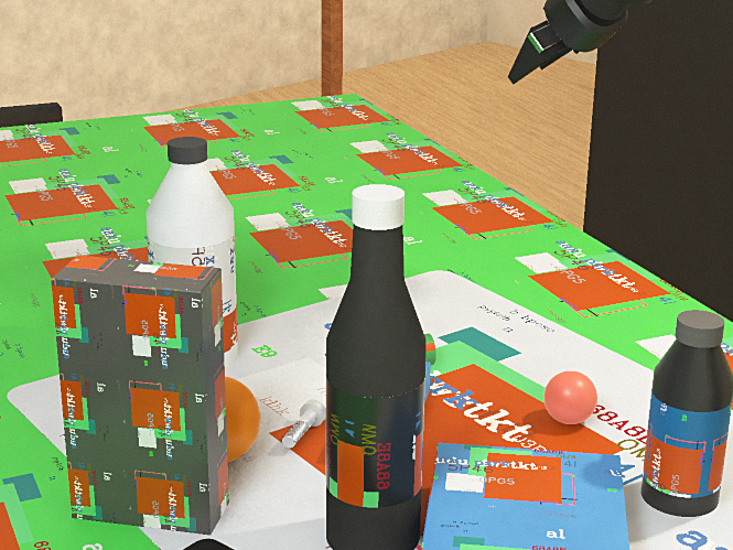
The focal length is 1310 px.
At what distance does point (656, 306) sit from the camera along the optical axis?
1174 mm

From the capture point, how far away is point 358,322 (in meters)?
0.755

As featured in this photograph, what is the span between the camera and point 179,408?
802mm

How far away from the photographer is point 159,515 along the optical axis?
2.739ft

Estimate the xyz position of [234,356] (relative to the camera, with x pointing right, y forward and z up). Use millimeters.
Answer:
(-107, 1058, -66)

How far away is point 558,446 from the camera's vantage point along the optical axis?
3.085 feet

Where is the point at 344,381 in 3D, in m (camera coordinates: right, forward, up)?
(-0.013, 0.766, -0.063)

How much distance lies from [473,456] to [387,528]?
3.57 inches

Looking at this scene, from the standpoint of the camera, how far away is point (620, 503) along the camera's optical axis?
80.9 centimetres

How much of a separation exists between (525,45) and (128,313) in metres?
0.473

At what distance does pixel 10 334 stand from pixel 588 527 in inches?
21.62

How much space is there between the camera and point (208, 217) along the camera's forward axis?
99.5 cm

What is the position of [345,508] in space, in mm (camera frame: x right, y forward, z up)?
(-13, 798, -143)

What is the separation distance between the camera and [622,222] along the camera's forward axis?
2.250 metres

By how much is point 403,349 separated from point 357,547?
0.443ft

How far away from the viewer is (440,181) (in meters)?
1.498
